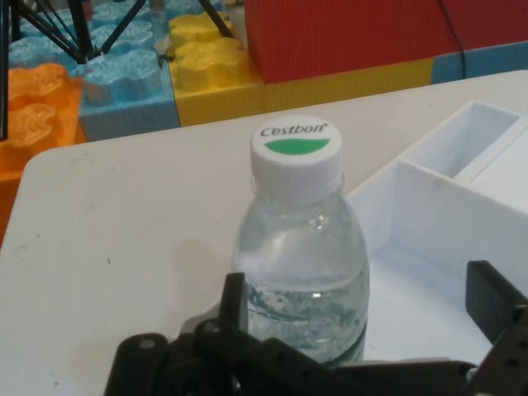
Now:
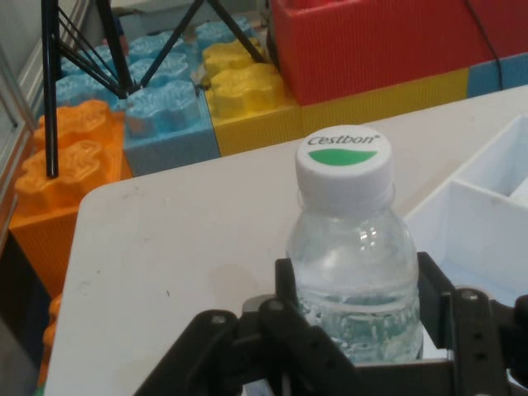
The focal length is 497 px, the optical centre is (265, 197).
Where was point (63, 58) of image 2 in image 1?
[22, 19]
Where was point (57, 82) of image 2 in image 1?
[14, 43]
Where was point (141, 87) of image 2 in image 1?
[102, 53]
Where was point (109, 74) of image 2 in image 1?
[69, 38]
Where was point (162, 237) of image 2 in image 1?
[108, 204]
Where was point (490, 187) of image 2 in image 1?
[438, 170]
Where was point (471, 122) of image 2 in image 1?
[428, 108]
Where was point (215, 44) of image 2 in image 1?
[183, 15]
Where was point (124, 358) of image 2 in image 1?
[57, 324]
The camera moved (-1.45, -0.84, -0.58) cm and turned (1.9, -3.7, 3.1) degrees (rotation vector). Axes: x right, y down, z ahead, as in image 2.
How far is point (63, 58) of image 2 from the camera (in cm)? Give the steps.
Same point in image 1: (22, 19)
Lens distortion: small
With the camera's turn undone = (22, 19) rotated by (-1.9, 3.7, -3.1) degrees = (55, 54)
Parallax in x = 55 - 63 = -8 px, too small to triangulate
Depth ≈ 103.7 cm
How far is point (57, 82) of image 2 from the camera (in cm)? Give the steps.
Same point in image 1: (14, 43)
Lens distortion: small
With the camera's turn undone = (14, 43) rotated by (-1.9, 3.7, -3.1) degrees = (48, 78)
Parallax in x = 48 - 57 = -9 px, too small to triangulate
Depth ≈ 94.8 cm
